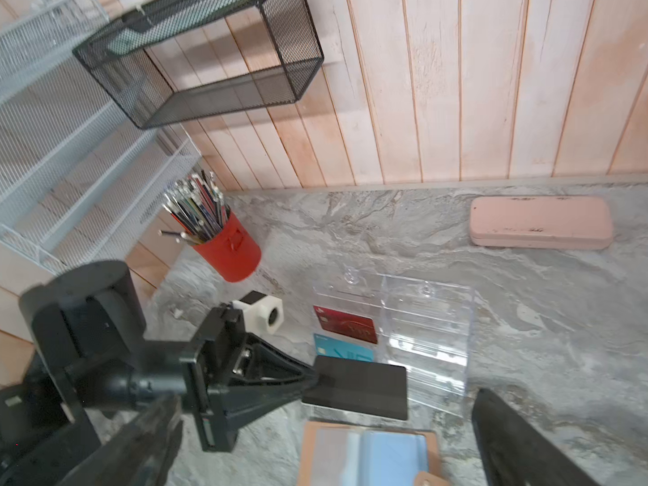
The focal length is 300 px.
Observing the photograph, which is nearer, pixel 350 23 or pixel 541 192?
pixel 350 23

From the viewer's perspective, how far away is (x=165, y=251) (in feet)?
2.361

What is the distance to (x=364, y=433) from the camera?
366 millimetres

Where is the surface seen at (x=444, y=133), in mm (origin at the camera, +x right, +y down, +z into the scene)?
(211, -181, 521)

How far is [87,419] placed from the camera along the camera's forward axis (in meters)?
0.227

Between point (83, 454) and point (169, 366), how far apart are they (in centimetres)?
7.7

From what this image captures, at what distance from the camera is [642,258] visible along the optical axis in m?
0.372

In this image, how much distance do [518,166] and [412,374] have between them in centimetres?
38.3

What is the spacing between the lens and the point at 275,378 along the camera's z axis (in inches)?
10.03

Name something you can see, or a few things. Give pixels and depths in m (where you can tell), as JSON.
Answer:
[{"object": "tan-pink card holder", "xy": [369, 469], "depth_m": 0.344}, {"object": "teal card", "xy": [344, 350]}, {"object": "clear rack", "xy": [428, 334]}, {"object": "long pink case", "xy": [542, 223], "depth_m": 0.413}, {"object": "black card", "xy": [353, 389], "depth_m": 0.251}]

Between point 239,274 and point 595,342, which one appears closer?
point 595,342

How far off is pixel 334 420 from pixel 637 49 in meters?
0.575

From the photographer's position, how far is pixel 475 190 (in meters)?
0.522

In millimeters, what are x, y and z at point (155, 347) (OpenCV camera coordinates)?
(-141, 81, 255)

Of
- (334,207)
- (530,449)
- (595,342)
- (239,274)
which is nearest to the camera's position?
(530,449)

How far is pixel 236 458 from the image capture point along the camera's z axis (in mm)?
408

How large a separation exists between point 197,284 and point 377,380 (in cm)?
49.1

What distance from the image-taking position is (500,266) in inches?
16.92
